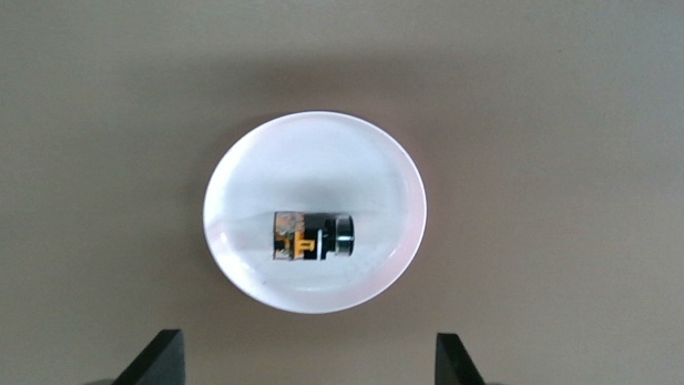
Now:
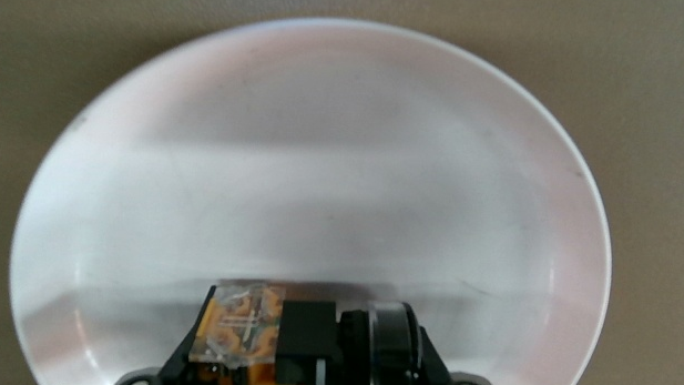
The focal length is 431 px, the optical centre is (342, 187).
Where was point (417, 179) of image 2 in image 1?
[349, 163]
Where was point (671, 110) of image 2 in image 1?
[446, 128]
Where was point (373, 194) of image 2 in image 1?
[332, 170]
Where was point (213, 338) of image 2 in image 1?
[281, 226]
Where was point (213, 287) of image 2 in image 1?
[275, 212]
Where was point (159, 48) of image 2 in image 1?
[250, 124]
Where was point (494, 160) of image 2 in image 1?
[377, 153]
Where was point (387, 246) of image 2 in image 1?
[341, 190]
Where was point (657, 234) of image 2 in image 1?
[454, 177]
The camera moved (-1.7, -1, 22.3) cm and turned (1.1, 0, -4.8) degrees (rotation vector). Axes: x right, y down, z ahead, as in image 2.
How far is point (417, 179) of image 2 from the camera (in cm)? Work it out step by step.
Same point in image 1: (349, 163)
Lens distortion: small
Without the rotation = (349, 163) rotated by (-1.1, 0, 4.8) degrees = (351, 172)
Parallax in x = 351 - 417 = -66 px
Pixels from centre = 351 - 342 = 9 px
Depth = (focal length * move right - pixels from centre * move ahead) / parallax = (431 * (-1.7) - 9 * 22.3) / (-66) = (-732.7 - 200.7) / (-66) = -933.4 / (-66) = 14.1 cm
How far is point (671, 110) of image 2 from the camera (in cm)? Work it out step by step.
Same point in image 1: (446, 128)
Lens distortion: small
Without the rotation = (446, 128) rotated by (-1.1, 0, 4.8) degrees = (450, 145)
Parallax in x = 450 - 671 = -221 px
Pixels from centre = 450 - 342 = 108 px
Depth = (focal length * move right - pixels from centre * move ahead) / parallax = (431 * (-1.7) - 108 * 22.3) / (-221) = (-732.7 - 2408.4) / (-221) = -3141.1 / (-221) = 14.2 cm
